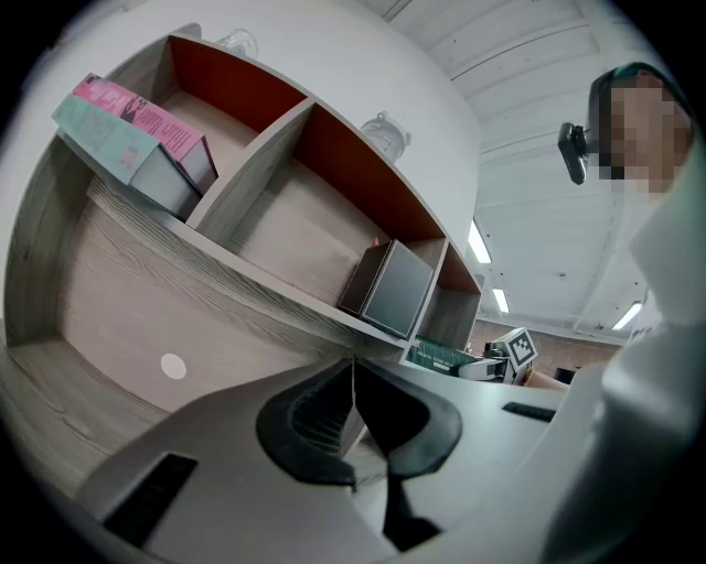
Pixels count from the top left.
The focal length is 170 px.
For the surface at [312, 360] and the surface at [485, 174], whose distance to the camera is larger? The surface at [485, 174].
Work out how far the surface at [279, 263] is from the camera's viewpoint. 265 millimetres.
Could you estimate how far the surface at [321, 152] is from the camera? 226 millimetres.
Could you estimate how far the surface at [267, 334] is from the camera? 258 millimetres.
